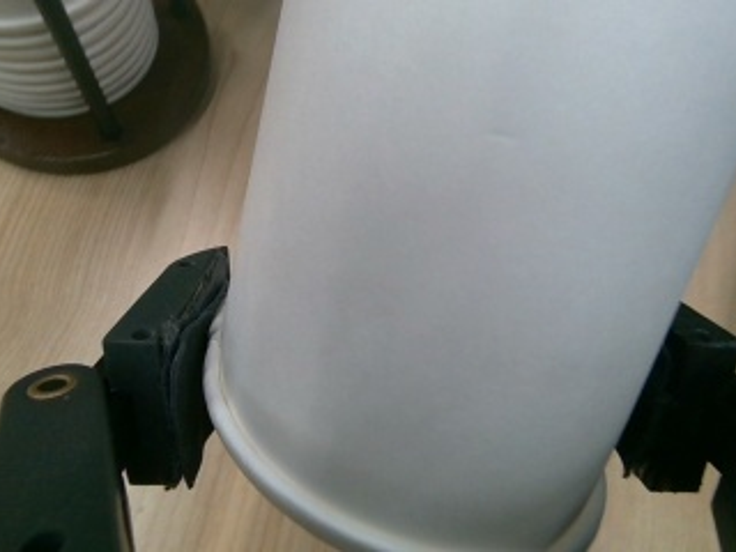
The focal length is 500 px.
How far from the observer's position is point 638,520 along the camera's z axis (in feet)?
0.622

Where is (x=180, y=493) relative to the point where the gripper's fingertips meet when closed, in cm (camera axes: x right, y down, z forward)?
(-6.6, 6.5, 4.9)

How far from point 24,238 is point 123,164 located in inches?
1.79

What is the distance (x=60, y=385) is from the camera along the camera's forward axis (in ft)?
0.216

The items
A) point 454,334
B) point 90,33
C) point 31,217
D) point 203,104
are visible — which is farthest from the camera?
point 203,104

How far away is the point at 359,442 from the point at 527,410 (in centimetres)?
2.0

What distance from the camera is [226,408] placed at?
2.81 inches

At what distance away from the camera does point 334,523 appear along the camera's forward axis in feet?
0.209

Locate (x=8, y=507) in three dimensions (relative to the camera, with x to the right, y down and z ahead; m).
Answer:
(-0.035, 0.022, 0.046)

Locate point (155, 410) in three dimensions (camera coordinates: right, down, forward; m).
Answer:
(-0.030, 0.019, 0.069)

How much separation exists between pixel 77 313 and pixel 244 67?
12.6 cm

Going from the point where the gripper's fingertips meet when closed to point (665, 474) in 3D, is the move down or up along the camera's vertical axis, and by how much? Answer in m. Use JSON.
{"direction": "down", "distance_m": 0.022}

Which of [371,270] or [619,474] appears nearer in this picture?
[371,270]

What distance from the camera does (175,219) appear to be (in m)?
0.192

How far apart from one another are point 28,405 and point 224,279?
37 mm

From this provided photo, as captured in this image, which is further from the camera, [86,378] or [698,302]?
[698,302]

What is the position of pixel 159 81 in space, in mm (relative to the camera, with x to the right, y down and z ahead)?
(-84, -78, 196)

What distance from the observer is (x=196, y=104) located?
8.07 inches

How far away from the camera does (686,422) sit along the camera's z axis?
0.072 m

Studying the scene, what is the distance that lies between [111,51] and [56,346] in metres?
0.105

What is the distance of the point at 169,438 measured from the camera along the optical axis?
0.232 feet

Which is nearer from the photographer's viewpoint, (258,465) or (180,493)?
(258,465)

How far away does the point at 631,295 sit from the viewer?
55mm

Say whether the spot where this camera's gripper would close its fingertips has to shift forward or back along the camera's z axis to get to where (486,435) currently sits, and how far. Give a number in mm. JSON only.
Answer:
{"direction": "back", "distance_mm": 57}

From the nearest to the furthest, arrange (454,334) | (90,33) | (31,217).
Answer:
(454,334) < (90,33) < (31,217)

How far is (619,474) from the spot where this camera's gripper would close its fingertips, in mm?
140

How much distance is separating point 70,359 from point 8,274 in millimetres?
40
